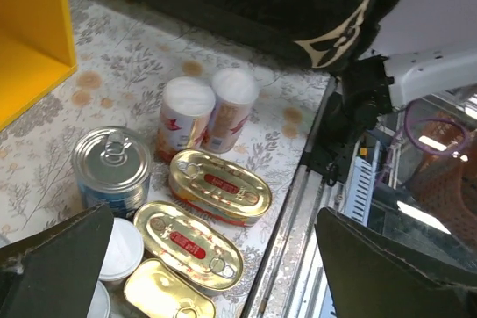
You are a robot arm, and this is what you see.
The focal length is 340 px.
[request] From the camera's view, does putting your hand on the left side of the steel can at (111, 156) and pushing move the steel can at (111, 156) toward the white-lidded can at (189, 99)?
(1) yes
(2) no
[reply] 1
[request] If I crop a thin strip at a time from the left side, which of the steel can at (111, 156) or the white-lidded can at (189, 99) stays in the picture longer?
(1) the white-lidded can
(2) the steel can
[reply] 1
